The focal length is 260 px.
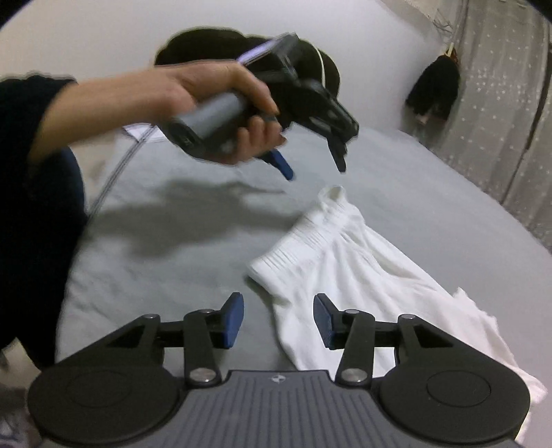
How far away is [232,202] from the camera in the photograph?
295 millimetres

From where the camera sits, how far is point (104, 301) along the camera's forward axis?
14.8 cm

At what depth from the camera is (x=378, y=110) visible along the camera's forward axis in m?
2.170

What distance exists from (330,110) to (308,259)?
0.158 meters

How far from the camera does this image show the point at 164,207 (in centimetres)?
25.4

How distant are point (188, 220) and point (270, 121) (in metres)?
0.126

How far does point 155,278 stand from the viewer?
18.0 cm

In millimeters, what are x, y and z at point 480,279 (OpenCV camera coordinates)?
(310, 62, 300)

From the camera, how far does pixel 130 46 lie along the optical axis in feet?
3.330

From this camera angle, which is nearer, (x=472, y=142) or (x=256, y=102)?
(x=256, y=102)

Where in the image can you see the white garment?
(348, 276)

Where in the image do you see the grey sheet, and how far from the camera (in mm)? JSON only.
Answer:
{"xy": [179, 241], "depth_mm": 220}

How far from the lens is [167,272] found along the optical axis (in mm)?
189

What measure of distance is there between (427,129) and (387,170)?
2318 millimetres

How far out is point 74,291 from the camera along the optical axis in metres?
0.143

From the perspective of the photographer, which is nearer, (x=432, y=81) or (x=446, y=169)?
(x=446, y=169)

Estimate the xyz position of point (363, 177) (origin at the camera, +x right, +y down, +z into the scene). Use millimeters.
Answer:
(178, -129, 502)

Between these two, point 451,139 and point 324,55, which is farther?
point 451,139

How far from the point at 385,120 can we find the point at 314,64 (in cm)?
195.0
